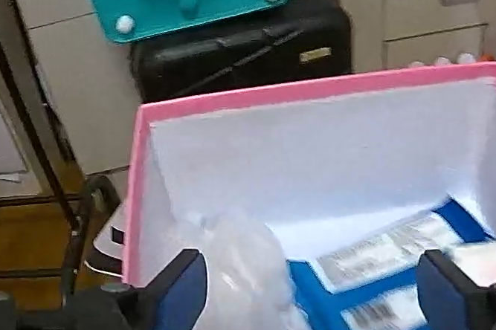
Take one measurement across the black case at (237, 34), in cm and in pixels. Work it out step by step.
Real size ≈ 35.2 cm
Opposite edges: (128, 50), (350, 19)
Size in the image = √((350 - 128)² + (50 - 19)²) = 224 px
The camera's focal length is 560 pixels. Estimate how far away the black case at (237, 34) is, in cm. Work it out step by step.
Distance from the camera = focal length · real size / size in the image = 560 · 35.2 / 224 = 88.0 cm
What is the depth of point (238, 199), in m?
0.328
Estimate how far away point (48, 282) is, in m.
1.093
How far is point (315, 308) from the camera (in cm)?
28.1
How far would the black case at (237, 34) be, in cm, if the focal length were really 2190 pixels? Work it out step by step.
Distance from the camera = focal length · real size / size in the image = 2190 · 35.2 / 224 = 344.1 cm
